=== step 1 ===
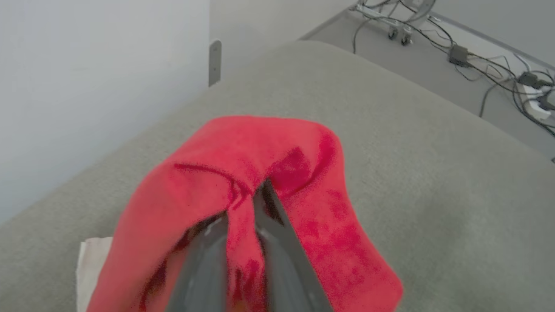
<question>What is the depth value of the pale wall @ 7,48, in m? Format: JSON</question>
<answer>{"result_m": 0.264}</answer>
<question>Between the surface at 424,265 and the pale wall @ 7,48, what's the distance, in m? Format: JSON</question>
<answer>{"result_m": 0.482}</answer>
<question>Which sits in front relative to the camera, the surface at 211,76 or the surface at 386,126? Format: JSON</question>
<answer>{"result": "surface at 386,126"}</answer>
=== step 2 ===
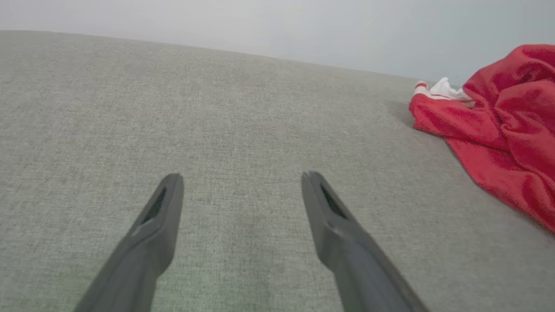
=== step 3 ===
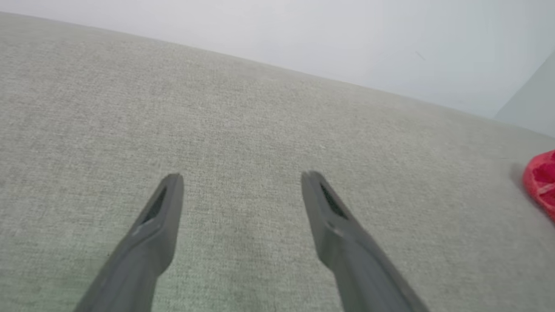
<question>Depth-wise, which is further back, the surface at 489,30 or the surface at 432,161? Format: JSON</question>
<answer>{"result": "surface at 489,30"}</answer>
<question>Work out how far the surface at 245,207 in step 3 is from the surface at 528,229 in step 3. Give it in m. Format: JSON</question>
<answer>{"result_m": 0.222}</answer>
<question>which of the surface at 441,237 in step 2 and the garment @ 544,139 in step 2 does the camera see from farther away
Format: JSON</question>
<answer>{"result": "garment @ 544,139 in step 2"}</answer>
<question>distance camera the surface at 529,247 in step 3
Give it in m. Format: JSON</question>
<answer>{"result_m": 0.231}</answer>
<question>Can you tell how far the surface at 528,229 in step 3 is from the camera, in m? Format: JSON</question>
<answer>{"result_m": 0.246}</answer>
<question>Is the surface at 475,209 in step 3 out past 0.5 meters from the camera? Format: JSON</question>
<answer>{"result": false}</answer>
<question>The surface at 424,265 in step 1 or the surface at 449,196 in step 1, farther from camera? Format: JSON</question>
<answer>{"result": "surface at 449,196 in step 1"}</answer>
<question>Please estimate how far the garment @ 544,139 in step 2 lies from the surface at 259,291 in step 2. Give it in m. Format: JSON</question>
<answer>{"result_m": 0.227}</answer>
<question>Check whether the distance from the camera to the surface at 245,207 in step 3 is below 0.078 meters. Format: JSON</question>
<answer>{"result": false}</answer>
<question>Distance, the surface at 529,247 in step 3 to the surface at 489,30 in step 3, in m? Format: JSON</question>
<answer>{"result_m": 0.474}</answer>
